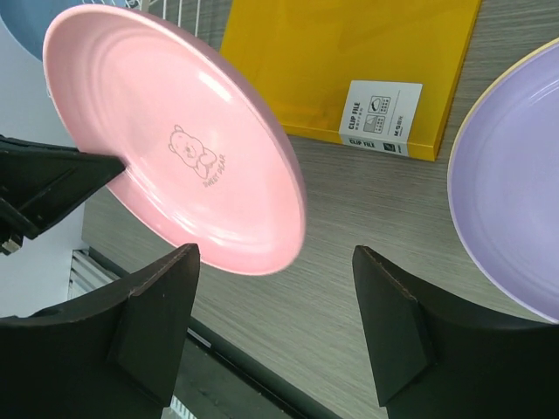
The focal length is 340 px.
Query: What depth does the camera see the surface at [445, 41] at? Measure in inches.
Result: 11.3 in from the camera.
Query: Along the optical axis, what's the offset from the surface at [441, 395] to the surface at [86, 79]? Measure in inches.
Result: The surface at [86, 79] is farther by 5.9 in.
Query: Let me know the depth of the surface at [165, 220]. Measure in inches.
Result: Estimated at 11.6 in.
